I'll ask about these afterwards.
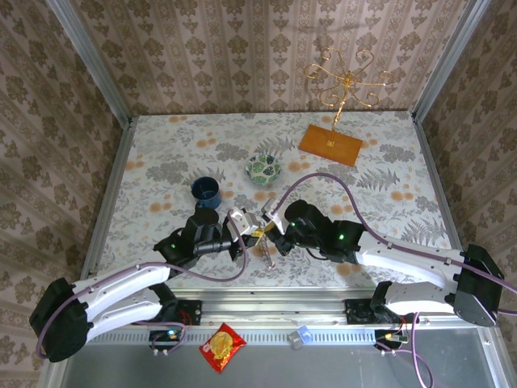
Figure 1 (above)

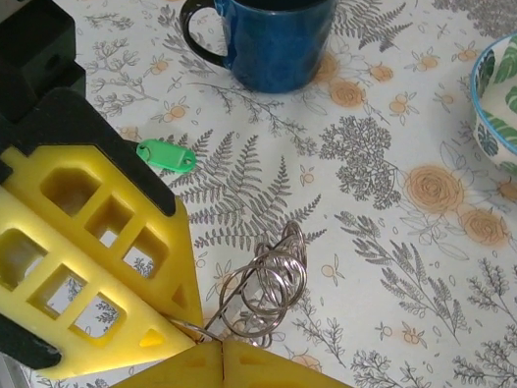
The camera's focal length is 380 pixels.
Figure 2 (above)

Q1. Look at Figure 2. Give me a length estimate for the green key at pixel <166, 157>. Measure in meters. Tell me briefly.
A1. Roughly 0.051 meters at its longest.

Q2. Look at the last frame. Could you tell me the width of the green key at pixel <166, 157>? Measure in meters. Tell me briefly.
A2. About 0.022 meters, judging by the image.

